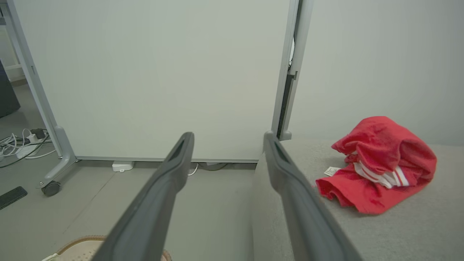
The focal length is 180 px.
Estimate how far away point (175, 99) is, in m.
0.71
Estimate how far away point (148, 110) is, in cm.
73.3
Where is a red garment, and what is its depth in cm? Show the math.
Position in the image: (392, 158)
Endpoints: (338, 199), (415, 135)
Size in pixels = √((415 - 338)² + (199 - 135)²) = 100 px
Real size ≈ 15.4 cm
Distance from the camera = focal length · real size / size in pixels = 180 · 15.4 / 100 = 27.7 cm
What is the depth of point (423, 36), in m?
0.59
